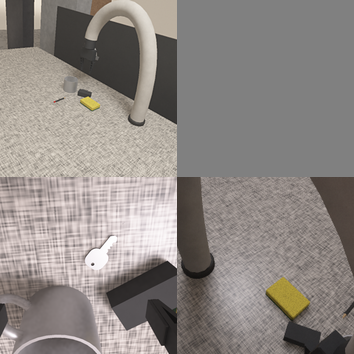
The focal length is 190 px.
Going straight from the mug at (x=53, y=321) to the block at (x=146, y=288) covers 101mm.
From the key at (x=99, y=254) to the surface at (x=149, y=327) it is 133mm.
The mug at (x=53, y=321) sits 164mm from the camera.
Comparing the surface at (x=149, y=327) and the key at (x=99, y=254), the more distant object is the surface at (x=149, y=327).
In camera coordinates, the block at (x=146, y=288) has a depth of 201mm.
